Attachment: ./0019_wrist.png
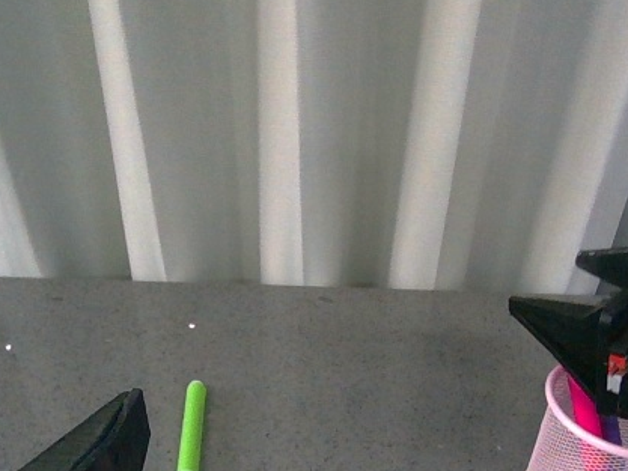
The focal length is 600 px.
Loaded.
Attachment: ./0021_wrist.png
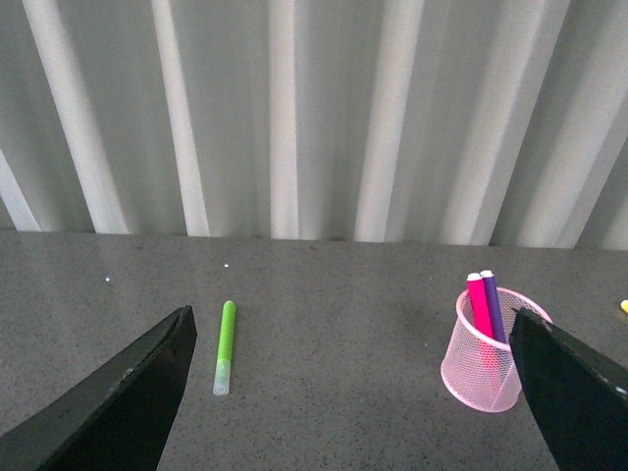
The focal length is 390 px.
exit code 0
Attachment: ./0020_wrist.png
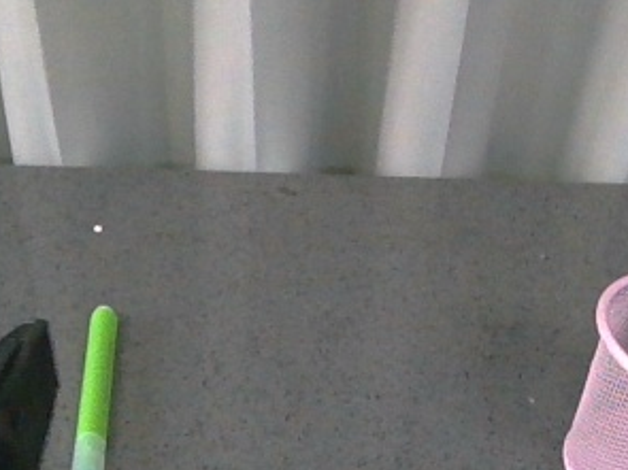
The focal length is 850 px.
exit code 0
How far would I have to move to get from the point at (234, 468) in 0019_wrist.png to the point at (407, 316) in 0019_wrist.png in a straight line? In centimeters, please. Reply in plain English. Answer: I'd say 26 cm.
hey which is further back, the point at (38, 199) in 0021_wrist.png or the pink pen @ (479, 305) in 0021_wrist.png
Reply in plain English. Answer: The point at (38, 199) in 0021_wrist.png, by depth.
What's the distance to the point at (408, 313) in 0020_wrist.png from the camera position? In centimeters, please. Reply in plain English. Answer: 54 cm.
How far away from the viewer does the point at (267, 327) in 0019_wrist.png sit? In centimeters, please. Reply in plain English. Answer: Around 60 cm.
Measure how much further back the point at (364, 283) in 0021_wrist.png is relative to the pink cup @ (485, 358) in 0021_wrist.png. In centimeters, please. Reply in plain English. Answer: Just about 21 cm.
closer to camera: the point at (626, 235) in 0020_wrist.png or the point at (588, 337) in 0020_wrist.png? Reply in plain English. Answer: the point at (588, 337) in 0020_wrist.png
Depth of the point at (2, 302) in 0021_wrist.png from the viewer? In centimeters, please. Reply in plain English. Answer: Approximately 51 cm.
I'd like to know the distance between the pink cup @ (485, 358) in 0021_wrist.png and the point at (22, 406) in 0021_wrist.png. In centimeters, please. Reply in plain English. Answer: Straight line: 45 cm.
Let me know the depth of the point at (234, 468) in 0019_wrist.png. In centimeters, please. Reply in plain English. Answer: Estimated at 43 cm.
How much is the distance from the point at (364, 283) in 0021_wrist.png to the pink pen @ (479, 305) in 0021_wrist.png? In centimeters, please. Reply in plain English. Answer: Looks like 22 cm.
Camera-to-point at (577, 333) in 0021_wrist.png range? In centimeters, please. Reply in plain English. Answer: 50 cm or so.
